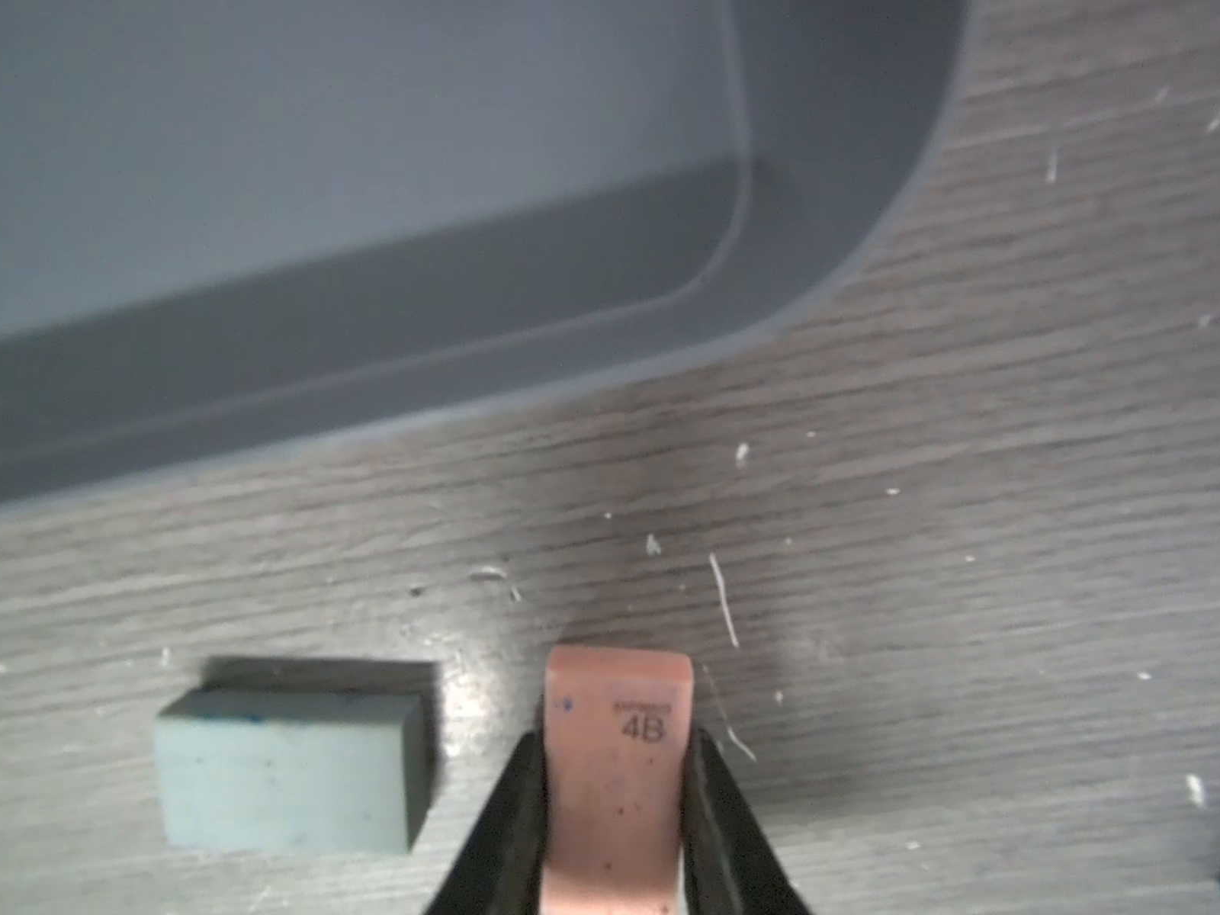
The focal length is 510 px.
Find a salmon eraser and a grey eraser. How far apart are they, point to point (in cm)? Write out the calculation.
Salmon eraser: at (621, 694), depth ≈ 8.2 cm
Grey eraser: at (280, 770), depth ≈ 8.9 cm
Offset across the image ≈ 6.1 cm
Depth offset = 8.9 - 8.2 = 0.7 cm
Distance = √(offset across the image² + depth offset²) = √(6.1² + 0.7²) = 6.1 cm
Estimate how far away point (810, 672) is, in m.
0.092
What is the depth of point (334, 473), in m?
0.090
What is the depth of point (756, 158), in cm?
7.7
